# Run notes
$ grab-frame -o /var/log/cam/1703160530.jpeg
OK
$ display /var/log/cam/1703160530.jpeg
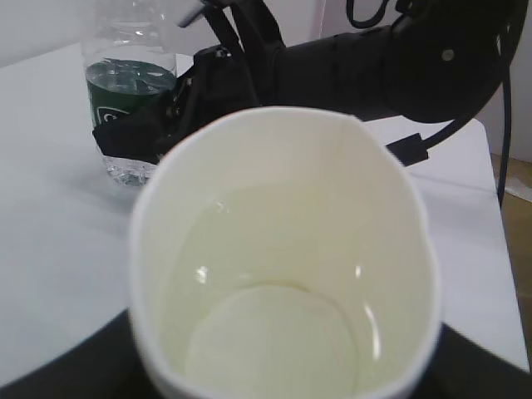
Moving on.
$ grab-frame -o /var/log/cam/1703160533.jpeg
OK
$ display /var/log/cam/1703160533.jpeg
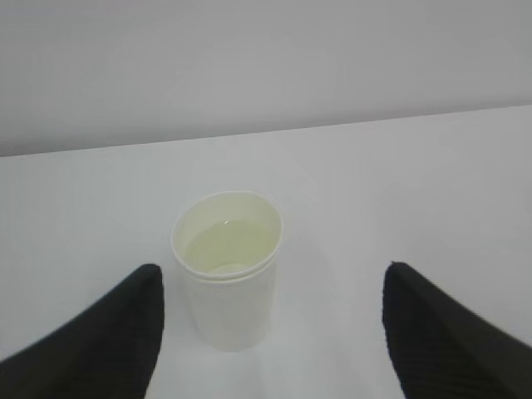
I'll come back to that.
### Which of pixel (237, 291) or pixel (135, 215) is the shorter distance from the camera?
Pixel (237, 291)

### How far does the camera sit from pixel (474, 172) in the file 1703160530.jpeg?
42.6 centimetres

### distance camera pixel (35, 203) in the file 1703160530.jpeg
30.6 centimetres

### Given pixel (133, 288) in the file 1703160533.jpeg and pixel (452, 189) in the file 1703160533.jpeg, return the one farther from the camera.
Pixel (452, 189) in the file 1703160533.jpeg

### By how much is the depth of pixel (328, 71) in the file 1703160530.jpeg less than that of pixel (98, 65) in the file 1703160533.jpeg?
21.4 centimetres

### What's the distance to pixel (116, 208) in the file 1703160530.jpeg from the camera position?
31.6 centimetres

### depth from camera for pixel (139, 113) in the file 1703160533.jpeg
50.7 centimetres

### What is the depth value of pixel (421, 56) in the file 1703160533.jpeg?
53.6 centimetres

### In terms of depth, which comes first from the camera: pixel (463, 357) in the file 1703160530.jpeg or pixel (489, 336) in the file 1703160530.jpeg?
Pixel (463, 357) in the file 1703160530.jpeg

